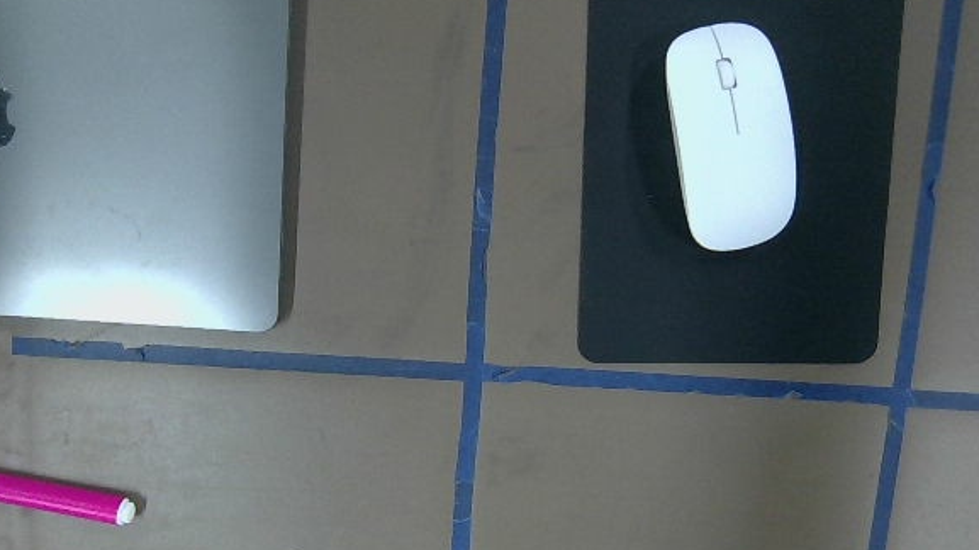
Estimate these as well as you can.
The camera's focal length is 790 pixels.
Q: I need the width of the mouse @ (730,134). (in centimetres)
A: 5.9 cm
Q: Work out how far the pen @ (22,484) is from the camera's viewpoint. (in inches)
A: 16.9 in
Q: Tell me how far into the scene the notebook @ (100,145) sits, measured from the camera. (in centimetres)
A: 40.5 cm
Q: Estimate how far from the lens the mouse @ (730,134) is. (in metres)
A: 0.392 m
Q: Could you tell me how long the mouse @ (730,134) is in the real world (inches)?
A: 4.4 in
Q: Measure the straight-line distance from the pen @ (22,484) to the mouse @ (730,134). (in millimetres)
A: 414 mm
